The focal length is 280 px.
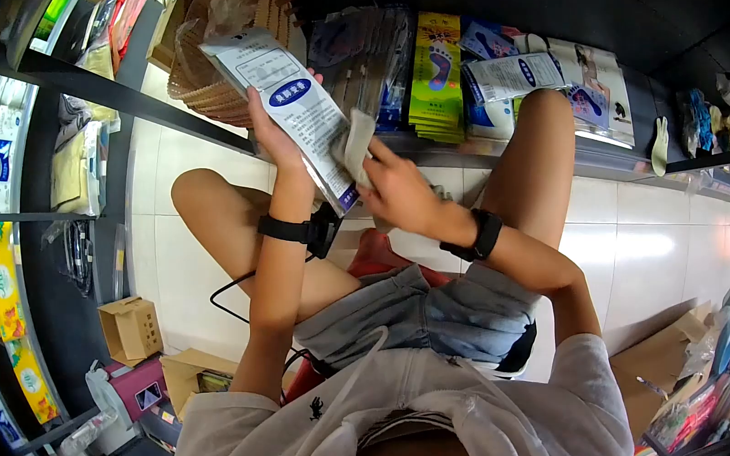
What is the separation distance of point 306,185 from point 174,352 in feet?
3.788

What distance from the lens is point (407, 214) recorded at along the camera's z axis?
292mm

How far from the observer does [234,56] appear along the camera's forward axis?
26.0 cm

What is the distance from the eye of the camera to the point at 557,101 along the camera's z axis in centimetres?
29.7

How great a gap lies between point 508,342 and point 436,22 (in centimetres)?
63.0

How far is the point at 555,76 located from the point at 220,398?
78.7 cm

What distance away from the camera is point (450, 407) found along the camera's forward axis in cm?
18.1

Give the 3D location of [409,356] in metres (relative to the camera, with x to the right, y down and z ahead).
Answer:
(0.052, 0.152, 0.305)

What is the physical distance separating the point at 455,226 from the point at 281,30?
435 mm

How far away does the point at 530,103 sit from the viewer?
12.91 inches

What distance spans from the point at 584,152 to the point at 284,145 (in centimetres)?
64.7

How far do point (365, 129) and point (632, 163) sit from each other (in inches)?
28.73

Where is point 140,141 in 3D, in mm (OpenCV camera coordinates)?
(-1048, -389, 945)

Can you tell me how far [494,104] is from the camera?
0.482m

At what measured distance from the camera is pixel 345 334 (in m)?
0.373

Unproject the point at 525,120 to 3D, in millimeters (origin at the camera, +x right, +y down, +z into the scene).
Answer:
(235, -155, 339)

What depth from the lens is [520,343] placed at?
1.107 ft

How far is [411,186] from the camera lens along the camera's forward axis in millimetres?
285
